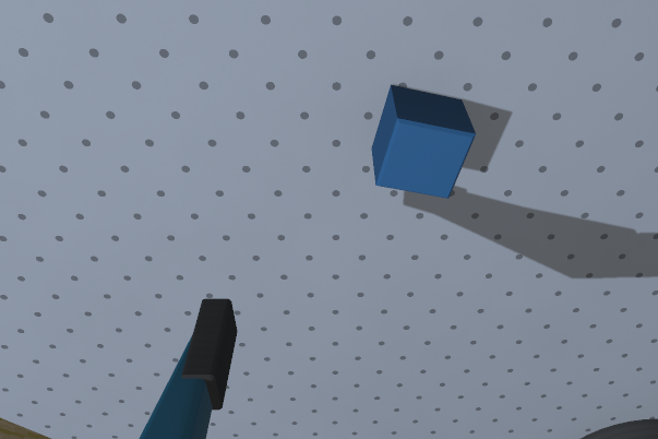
Looking down the gripper's axis, how far ahead of the tips is the cube? (Unit: centimeters) Digits only.
=> 5.4
Is the pointing axis of your fingers within 3 cm of the cube? Yes or no?
=> yes
Compared with the jaws, is the spot at pixel (165, 376) on the left or the right?
=> left
left/right distance from the fingertips to the spot at pixel (255, 298)
(Unit: centimeters) Digits only. Positive means right.
=> -6.5
How far forward is the spot at pixel (165, 376), measured from the fingertips along where the gripper points? (Unit: centimeters) Digits only.
=> 7.2
what's the forward distance to the spot at pixel (255, 298) from the fingertips along the gripper's axis
(Unit: centimeters) Digits only.
=> 7.5
